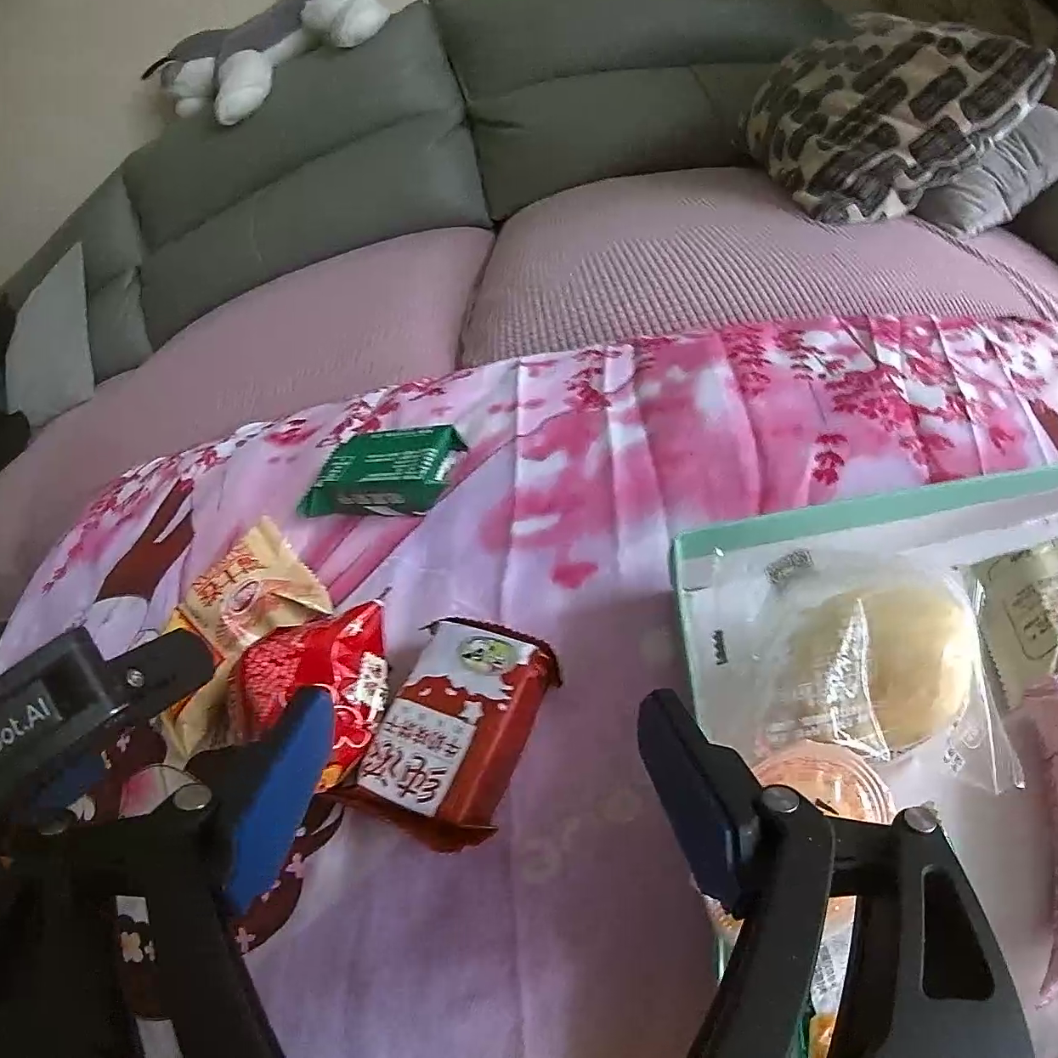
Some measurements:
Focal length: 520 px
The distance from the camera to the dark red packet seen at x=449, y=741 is 14.6 centimeters.
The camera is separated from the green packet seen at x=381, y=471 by 24.0 centimeters.
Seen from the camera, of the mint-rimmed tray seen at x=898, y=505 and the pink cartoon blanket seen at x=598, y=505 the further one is the pink cartoon blanket.
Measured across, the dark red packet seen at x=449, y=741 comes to 4.4 centimeters.
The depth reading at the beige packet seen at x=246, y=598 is 19.9 centimeters.
